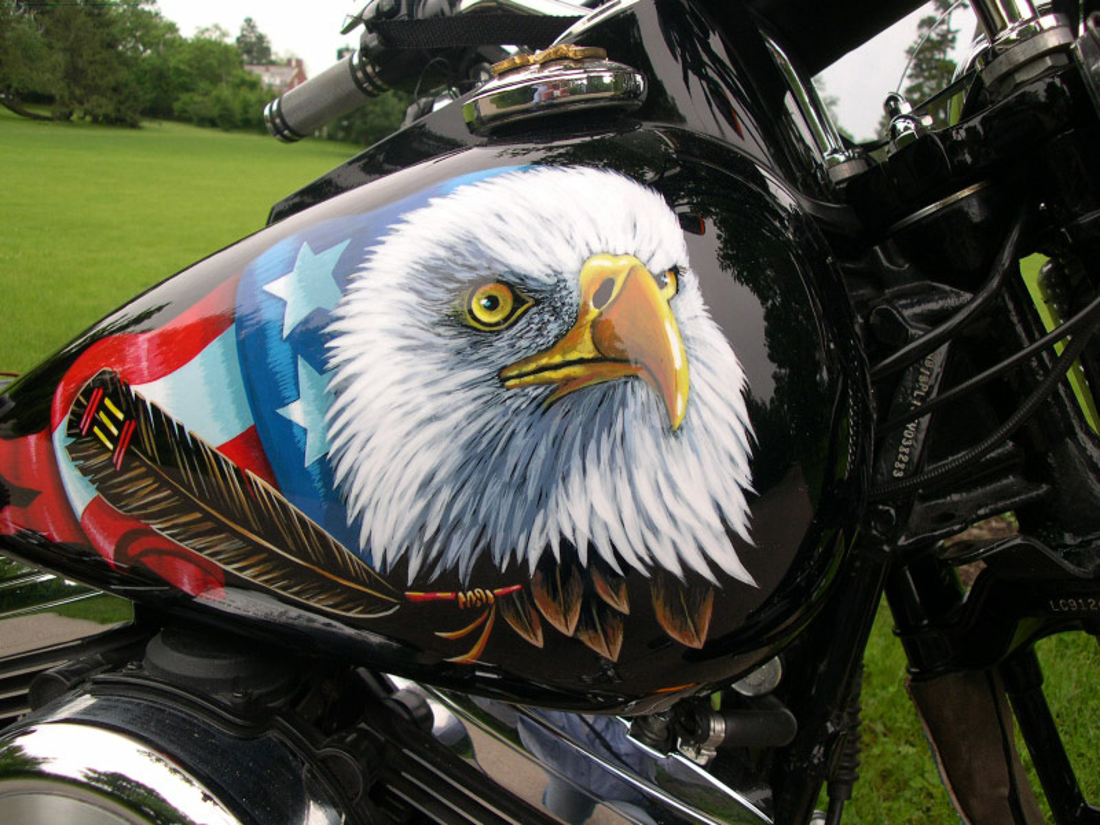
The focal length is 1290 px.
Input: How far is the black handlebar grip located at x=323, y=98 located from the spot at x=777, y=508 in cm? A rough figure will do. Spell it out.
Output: sixty centimetres
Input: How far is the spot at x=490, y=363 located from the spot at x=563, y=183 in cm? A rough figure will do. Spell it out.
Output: ten centimetres
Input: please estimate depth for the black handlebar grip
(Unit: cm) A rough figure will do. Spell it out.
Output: one hundred four centimetres
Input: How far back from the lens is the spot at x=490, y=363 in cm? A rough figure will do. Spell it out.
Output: sixty centimetres
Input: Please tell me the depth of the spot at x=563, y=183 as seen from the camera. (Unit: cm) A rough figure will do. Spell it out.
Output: sixty-four centimetres
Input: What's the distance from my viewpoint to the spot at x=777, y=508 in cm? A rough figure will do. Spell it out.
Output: sixty-one centimetres
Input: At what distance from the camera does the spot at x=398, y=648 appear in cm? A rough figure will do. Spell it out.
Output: sixty-four centimetres
